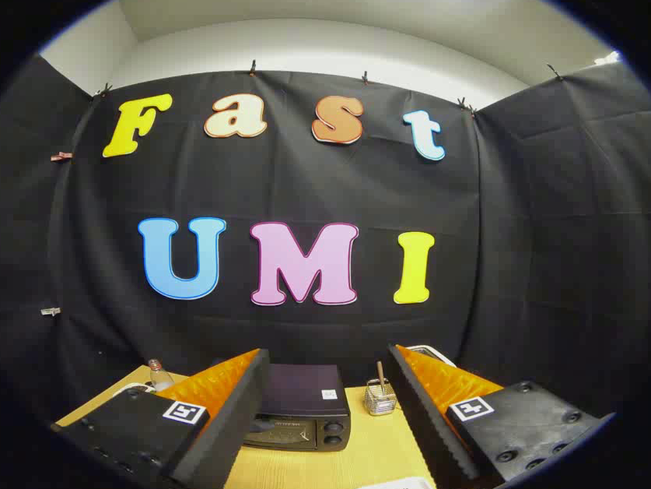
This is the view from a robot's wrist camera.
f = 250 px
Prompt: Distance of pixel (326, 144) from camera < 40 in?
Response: yes

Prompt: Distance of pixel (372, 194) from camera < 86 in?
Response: yes

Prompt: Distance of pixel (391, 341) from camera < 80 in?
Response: yes

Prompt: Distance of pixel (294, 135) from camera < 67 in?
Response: yes

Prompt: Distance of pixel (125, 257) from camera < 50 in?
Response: yes

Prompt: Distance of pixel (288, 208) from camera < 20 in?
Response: no

